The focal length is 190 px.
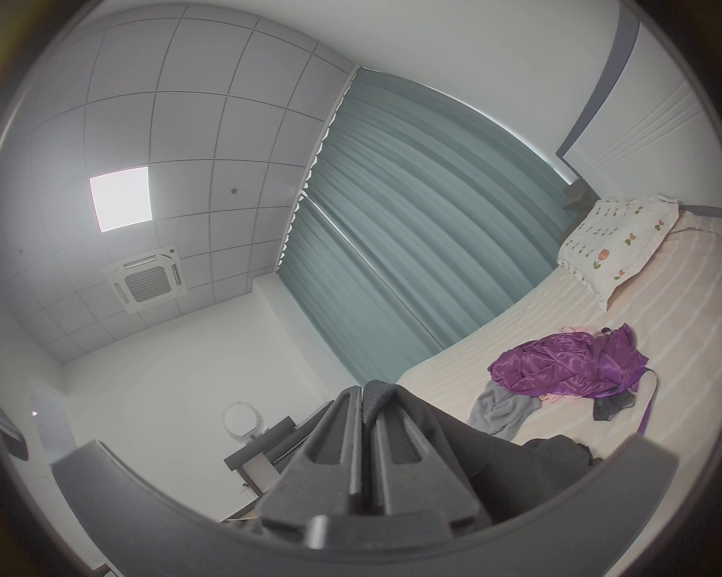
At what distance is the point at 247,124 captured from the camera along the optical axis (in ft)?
4.221

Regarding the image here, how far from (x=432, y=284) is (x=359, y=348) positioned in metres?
1.398

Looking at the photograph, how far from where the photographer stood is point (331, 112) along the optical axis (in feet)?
5.600

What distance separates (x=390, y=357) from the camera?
7.480 feet

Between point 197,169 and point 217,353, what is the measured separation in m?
2.453

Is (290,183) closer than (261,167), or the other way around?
(261,167)

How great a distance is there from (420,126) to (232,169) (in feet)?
5.984

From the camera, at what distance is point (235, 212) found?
6.447ft

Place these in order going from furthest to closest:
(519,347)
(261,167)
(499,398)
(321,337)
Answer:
1. (321,337)
2. (261,167)
3. (519,347)
4. (499,398)

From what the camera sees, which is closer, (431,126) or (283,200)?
(431,126)

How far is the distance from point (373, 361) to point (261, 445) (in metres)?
1.773

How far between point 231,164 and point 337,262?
1.604 m

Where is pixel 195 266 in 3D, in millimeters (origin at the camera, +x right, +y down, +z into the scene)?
(-2153, -294, 2067)

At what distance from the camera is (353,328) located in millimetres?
2541

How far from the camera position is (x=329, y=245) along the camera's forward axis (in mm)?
2368

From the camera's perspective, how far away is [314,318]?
3.039 meters

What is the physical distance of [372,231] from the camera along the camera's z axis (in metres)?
1.925

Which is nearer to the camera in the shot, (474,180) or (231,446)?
(474,180)

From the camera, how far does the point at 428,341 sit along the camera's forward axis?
1888 mm

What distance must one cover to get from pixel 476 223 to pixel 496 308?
2.291ft

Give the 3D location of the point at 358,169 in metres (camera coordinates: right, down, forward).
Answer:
(-0.020, -1.222, 1.799)

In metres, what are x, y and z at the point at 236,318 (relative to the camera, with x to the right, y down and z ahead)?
(-2.063, 0.494, 2.896)

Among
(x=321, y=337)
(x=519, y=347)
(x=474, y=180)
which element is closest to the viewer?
(x=519, y=347)
